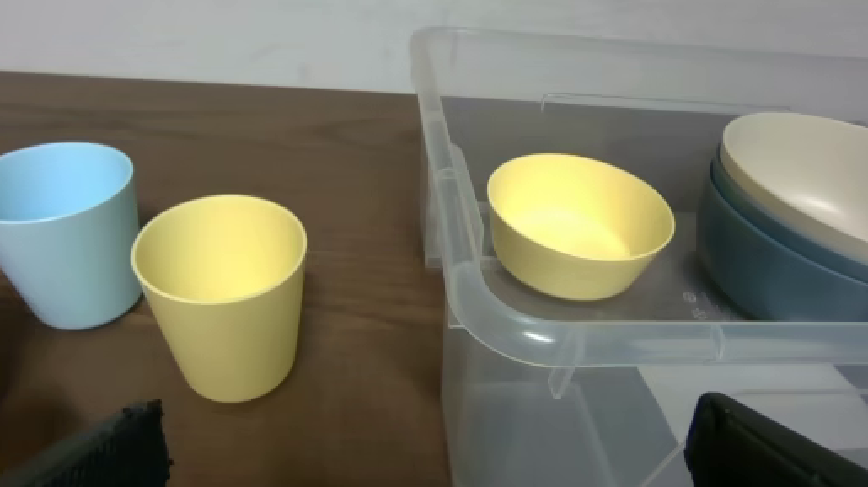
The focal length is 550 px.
Input: Is the pixel column number of the blue cup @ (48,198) higher than that of the image's centre column?
Output: No.
Input: With col = 1 - int(2 * x / width), which index would the blue cup get, column 1 or column 0?
Output: Column 1.
